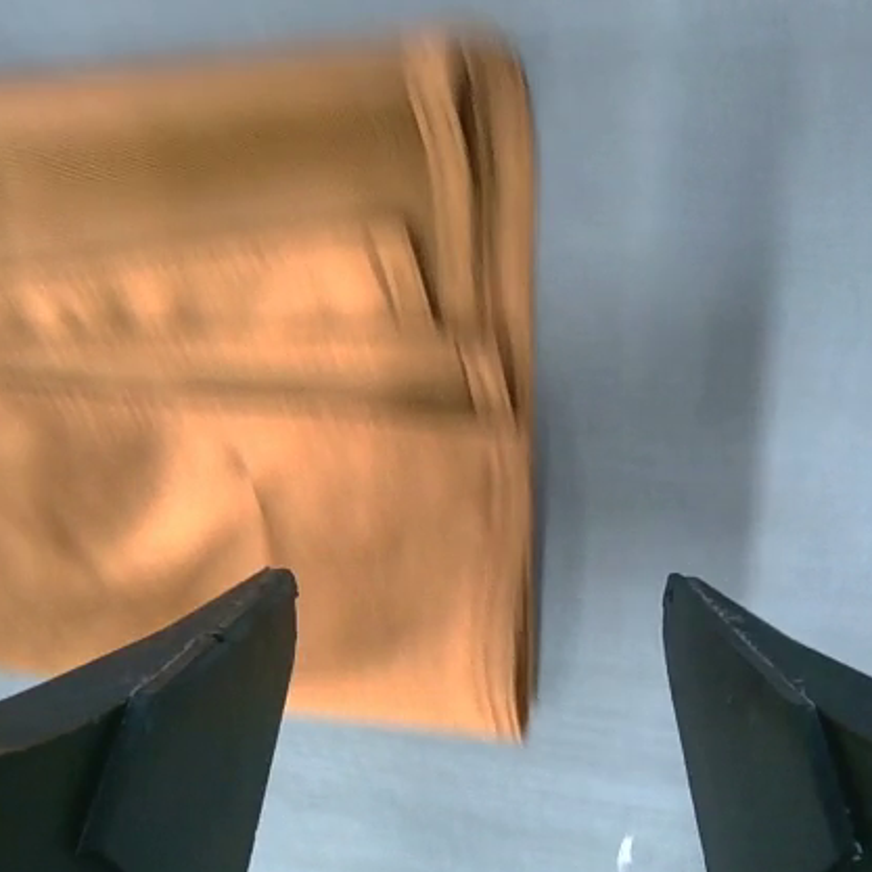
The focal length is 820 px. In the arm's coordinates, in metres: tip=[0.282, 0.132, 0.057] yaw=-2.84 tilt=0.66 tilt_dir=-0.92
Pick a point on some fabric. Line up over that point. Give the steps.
Fabric: at (174, 329)
Going straight down, the gripper lands at: (516, 541)
Gap right in the image: about -0.085 m
Gap up in the image: about 0.044 m
Image right, in the arm's axes = (cos(yaw), sin(yaw)) = (cos(-2.84), sin(-2.84)) = (-0.955, -0.297)
Image up, in the arm's axes = (-sin(yaw), cos(yaw)) = (0.297, -0.955)
Move = gap right * image right + gap up * image up = -0.085 * (-0.955, -0.297) + 0.044 * (0.297, -0.955) = (0.094, -0.017) m
New position = tip + move = (0.282, 0.132) + (0.094, -0.017) = (0.376, 0.115) m
Distance to move = sqrt(0.094^2 + (-0.017)^2) = 0.096 m
Lined up before the move (within 0.02 m)? 0.096 >= 0.02, so no
